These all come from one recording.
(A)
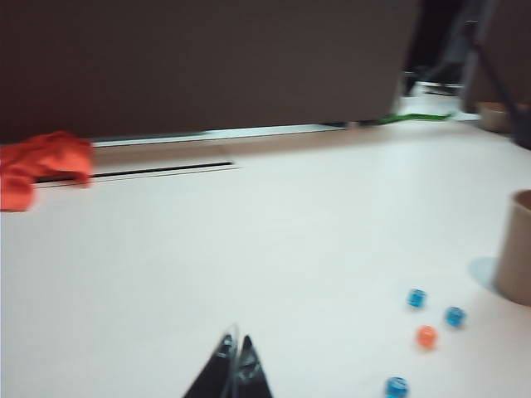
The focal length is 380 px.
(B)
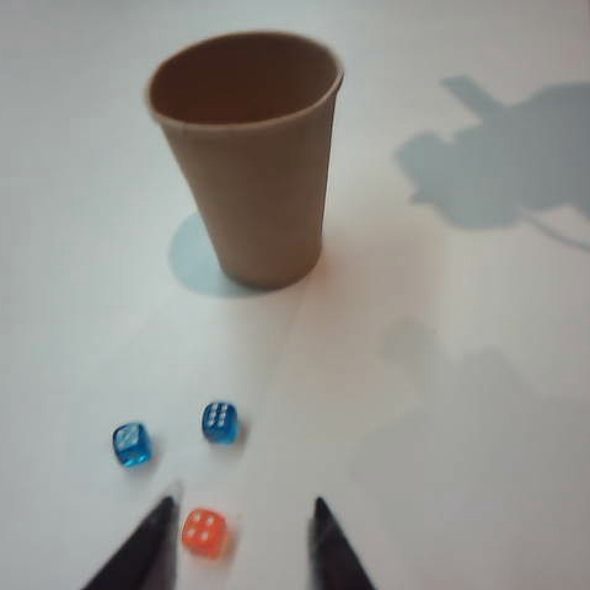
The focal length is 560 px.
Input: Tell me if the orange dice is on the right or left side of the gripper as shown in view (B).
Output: Left
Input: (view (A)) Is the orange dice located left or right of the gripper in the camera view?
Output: Right
